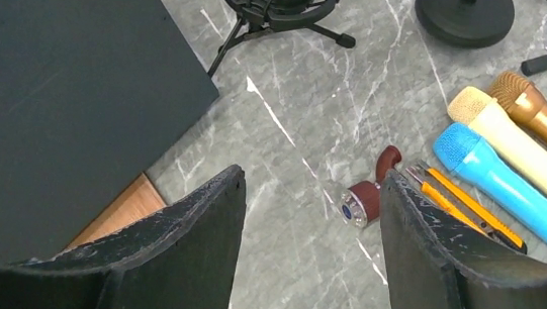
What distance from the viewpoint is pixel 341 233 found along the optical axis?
420 millimetres

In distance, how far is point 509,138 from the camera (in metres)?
0.410

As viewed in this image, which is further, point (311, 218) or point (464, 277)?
point (311, 218)

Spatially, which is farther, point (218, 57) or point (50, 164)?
point (218, 57)

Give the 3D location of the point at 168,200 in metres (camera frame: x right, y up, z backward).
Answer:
(-0.099, -0.043, -0.440)

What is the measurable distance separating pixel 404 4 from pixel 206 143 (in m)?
0.300

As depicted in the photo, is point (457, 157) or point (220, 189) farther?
point (457, 157)

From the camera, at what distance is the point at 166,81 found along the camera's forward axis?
0.398 meters

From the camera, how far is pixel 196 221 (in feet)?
0.324

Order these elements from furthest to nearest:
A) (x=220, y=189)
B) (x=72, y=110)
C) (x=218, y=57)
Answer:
(x=218, y=57), (x=72, y=110), (x=220, y=189)

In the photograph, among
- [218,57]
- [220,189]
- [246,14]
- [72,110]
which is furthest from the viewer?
[218,57]

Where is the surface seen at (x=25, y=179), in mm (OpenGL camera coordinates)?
(-182, -17, -350)

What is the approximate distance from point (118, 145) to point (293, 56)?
216 millimetres

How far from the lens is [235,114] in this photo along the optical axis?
1.551ft

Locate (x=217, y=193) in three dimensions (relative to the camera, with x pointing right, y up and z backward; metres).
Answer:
(-0.014, -0.010, -0.117)

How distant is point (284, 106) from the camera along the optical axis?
474 millimetres

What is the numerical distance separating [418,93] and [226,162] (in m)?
0.224

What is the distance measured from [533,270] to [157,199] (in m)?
0.391

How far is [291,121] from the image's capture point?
46.8cm

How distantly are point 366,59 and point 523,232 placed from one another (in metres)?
0.250

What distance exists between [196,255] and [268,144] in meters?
0.362

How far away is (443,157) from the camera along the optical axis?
1.371ft

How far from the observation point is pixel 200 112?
1.449ft
